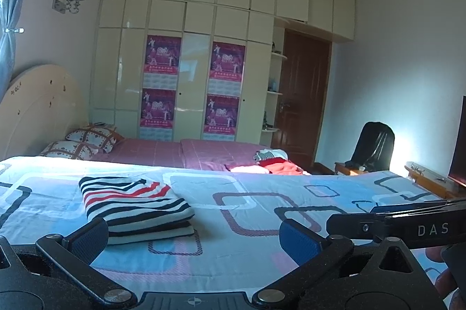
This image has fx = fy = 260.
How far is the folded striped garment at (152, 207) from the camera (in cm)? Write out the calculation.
True size: about 22.8 cm
Edge pixels: (84, 211), (190, 205)
Apparent size = sqrt((190 - 84)^2 + (211 - 205)^2) = 106 px
Distance = focal length * true size / apparent size = 260 * 22.8 / 106 = 55.9 cm
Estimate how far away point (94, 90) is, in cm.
278.5
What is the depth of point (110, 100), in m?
2.85
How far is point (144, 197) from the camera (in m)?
0.58
